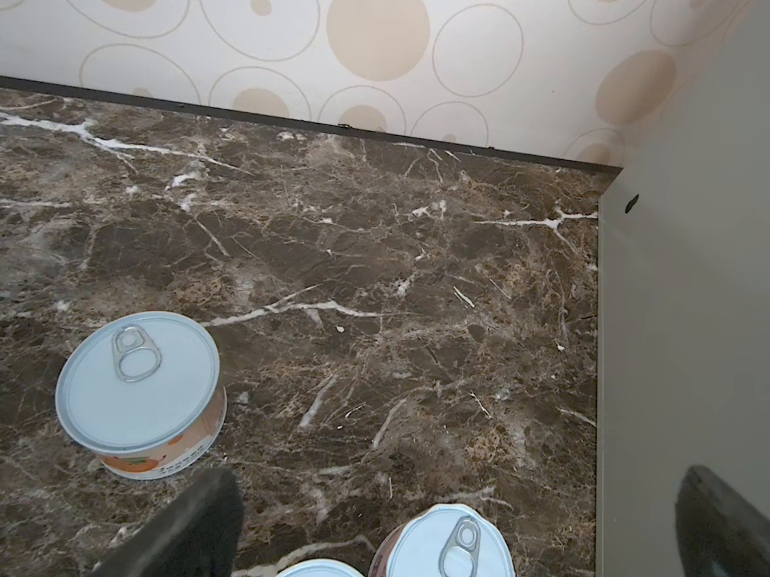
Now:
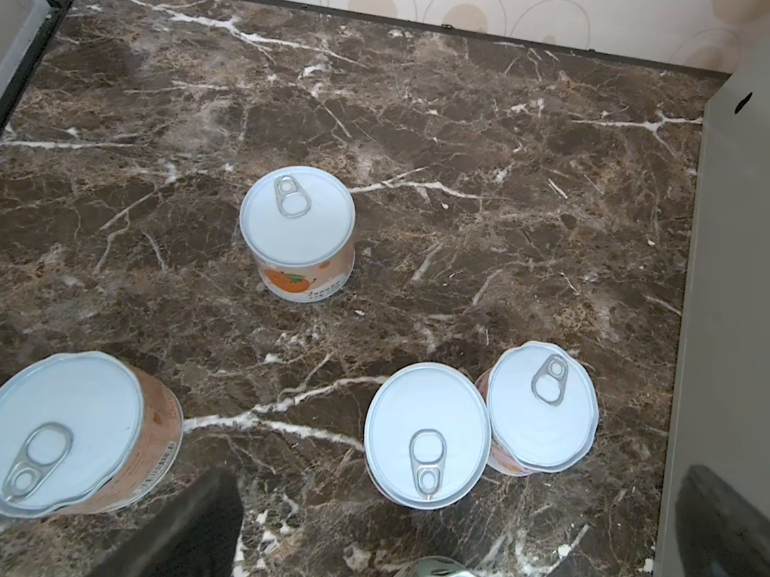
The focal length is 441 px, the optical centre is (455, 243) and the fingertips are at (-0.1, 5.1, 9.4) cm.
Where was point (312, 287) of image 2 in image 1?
[162, 463]
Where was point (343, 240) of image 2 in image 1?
[202, 403]
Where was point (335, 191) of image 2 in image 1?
[197, 338]
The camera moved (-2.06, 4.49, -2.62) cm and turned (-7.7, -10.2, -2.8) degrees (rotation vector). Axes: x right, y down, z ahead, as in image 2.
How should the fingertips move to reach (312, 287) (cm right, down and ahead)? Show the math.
Match in image 1: (162, 463)
Lens distortion: small, but non-square pixels can throw off triangulation
Depth ≈ 31.9 cm
Right of the camera ≈ -10.4 cm
Down from the camera ≈ 3.0 cm
Offset = (right, down, depth) - fingertips = (-10.4, 3.0, 31.9) - (-0.1, 5.1, 9.4) = (-10.3, -2.1, 22.5) cm
Between the fingers? no
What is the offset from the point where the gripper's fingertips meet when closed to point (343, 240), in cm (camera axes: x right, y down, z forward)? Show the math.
Match in image 1: (202, 403)
Lens distortion: small, but non-square pixels can throw off triangulation
Depth ≈ 30.2 cm
Right of the camera = (x - centre x) * depth / focal length = (343 - 455) * 30.2 / 441 = -7.7 cm
Down from the camera = (y - centre y) * depth / focal length = (240 - 243) * 30.2 / 441 = -0.2 cm
Offset = (right, down, depth) - fingertips = (-7.7, -0.2, 30.2) - (-0.1, 5.1, 9.4) = (-7.6, -5.3, 20.8) cm
Between the fingers? no
